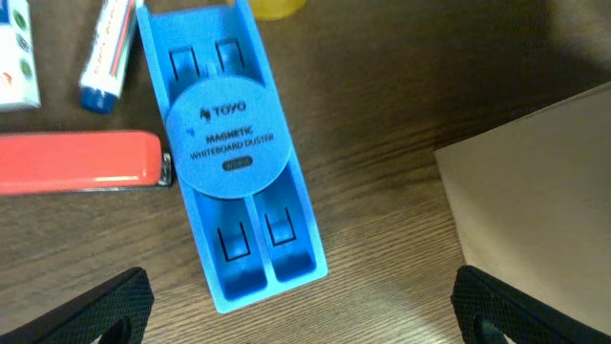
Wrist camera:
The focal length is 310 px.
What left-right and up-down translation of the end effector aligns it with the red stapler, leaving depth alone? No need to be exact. Move 0.08 m left and 0.03 m up to align with the red stapler.
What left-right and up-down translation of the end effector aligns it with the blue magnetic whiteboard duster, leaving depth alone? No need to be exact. Move 0.03 m left and 0.02 m up to align with the blue magnetic whiteboard duster.
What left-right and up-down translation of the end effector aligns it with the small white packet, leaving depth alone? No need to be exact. Move 0.12 m left and 0.06 m up to align with the small white packet.
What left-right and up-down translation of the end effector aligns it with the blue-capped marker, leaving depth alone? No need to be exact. Move 0.09 m left and 0.06 m up to align with the blue-capped marker.
